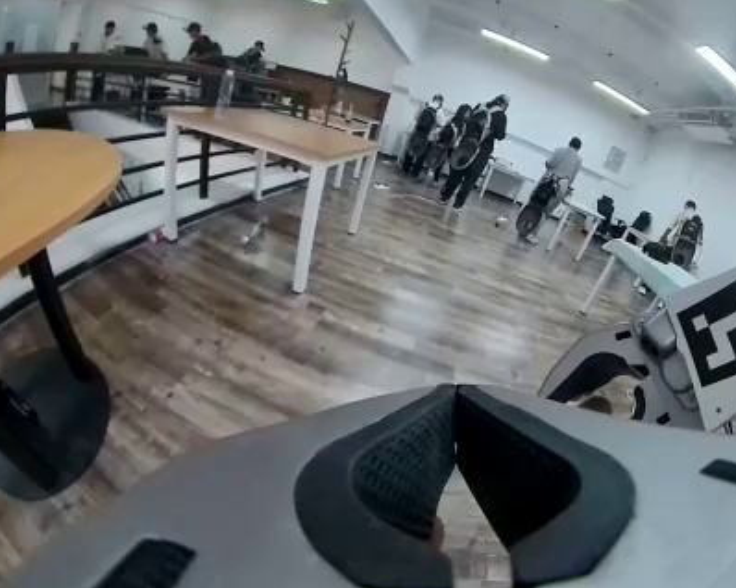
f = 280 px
Question: Find the depth of the spot at pixel (674,121). (in feet) Answer in JSON.
Answer: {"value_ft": 7.6}

Question: How far is the spot at pixel (442,30) from where the picture was taken in feet? Answer in JSON.
Answer: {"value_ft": 12.9}

Question: Is the camera more than 10 feet away from the spot at pixel (572,335)? Answer in JSON.
Answer: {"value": false}

Question: how far away is the spot at pixel (442,30) from the spot at pixel (572,335)
(in feet) Answer in JSON.
Answer: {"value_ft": 19.6}

Question: Distance of the spot at pixel (304,331) from camera < 2 feet? Answer in JSON.
Answer: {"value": false}

Question: how far away is the spot at pixel (498,285) from the camera in this shot
(in feet) Answer in JSON.
Answer: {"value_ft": 7.0}

Question: Is it the case that the spot at pixel (557,95) is closer to the camera than the spot at pixel (592,365)? Answer in JSON.
Answer: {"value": false}

